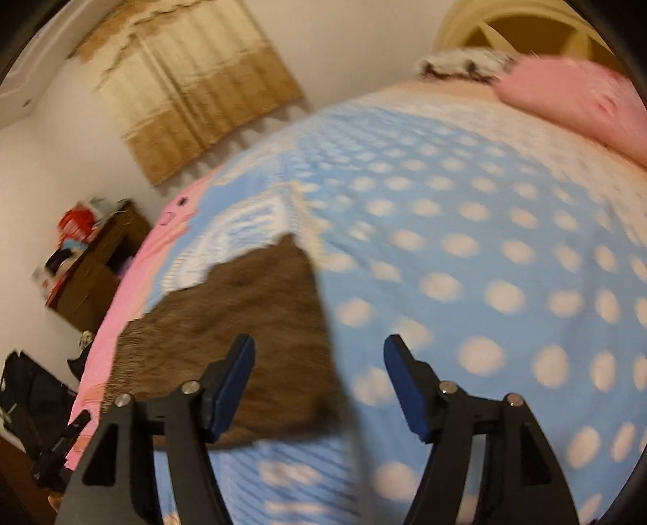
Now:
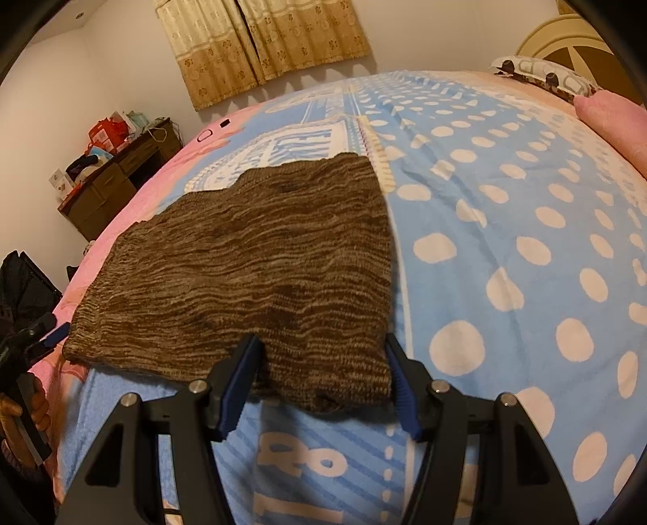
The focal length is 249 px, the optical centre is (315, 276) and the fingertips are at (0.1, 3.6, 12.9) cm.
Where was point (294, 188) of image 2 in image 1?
[249, 282]
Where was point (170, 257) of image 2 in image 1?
[170, 354]
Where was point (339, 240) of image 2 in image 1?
[286, 327]
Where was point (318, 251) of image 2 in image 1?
[273, 338]
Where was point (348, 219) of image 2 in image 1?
[290, 307]
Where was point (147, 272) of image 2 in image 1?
[155, 369]
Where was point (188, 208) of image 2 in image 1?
[172, 308]
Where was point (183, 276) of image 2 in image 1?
[184, 370]
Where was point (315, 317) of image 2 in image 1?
[279, 386]
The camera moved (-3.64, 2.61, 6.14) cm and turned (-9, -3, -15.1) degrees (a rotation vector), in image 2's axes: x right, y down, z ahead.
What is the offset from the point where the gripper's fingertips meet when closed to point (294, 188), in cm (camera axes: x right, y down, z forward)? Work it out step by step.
Match in image 1: (249, 282)
Lens distortion: too large to triangulate
Depth by eye: about 21.4 cm
Right of the camera: about -1.9 cm
Down from the camera: about -8.0 cm
From the fingertips = (right, down, depth) - fingertips = (-1.9, -8.0, 21.4) - (0.1, 3.6, 12.9) = (-2.0, -11.6, 8.5) cm
Between the fingers? no
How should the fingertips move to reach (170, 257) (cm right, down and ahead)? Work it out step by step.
Match in image 1: (170, 354)
Lens distortion: too large to triangulate
Depth by eye: about 20.9 cm
Right of the camera: about -13.9 cm
Down from the camera: about -1.9 cm
From the fingertips = (right, down, depth) - fingertips = (-13.9, -1.9, 20.9) - (0.1, 3.6, 12.9) = (-14.0, -5.5, 8.0) cm
Between the fingers? no
